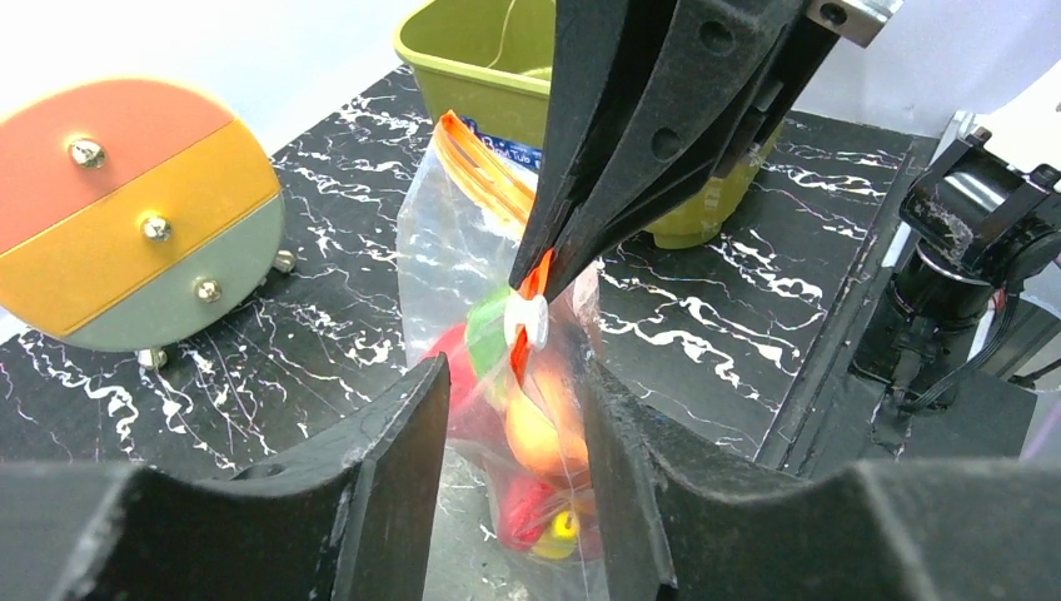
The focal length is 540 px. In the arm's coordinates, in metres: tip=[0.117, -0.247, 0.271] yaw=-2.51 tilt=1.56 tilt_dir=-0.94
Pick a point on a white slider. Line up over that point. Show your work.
White slider: pixel (524, 312)
Where the gripper would land: (513, 373)
Gap right in the picture ≈ 0.004 m
Gap up in the picture ≈ 0.013 m
Picture right, in the arm's axes = (cos(yaw), sin(yaw)) = (cos(-2.51), sin(-2.51)) = (-0.807, -0.590)
Picture up, in the arm's axes = (-sin(yaw), cos(yaw)) = (0.590, -0.807)
Move = gap right * picture right + gap up * picture up = 0.004 * (-0.807, -0.590) + 0.013 * (0.590, -0.807) = (0.004, -0.013) m
Target = tip + move = (0.117, -0.247) + (0.004, -0.013) = (0.121, -0.260) m
Distance to move = sqrt(0.004^2 + (-0.013)^2) = 0.014 m
Already lined up (within 0.02 m)? 0.014 < 0.02, so yes
